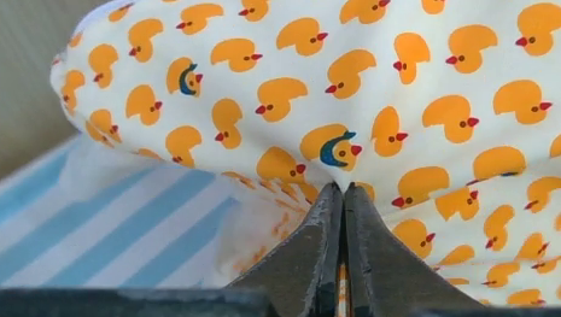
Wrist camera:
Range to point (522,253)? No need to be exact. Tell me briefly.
Depth: 183 mm.
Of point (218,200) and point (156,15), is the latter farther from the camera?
no
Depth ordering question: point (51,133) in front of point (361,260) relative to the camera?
no
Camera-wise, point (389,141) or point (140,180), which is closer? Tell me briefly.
point (389,141)
